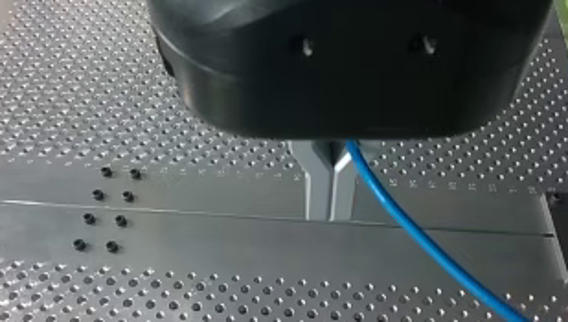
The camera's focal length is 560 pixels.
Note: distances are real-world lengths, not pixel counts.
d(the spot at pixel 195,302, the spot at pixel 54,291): 12 cm
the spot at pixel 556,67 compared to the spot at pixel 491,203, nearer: The spot at pixel 491,203
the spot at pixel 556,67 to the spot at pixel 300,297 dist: 46 cm
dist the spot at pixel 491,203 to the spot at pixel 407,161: 9 cm
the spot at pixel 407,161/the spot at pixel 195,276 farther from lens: The spot at pixel 407,161
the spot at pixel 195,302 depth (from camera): 48 cm
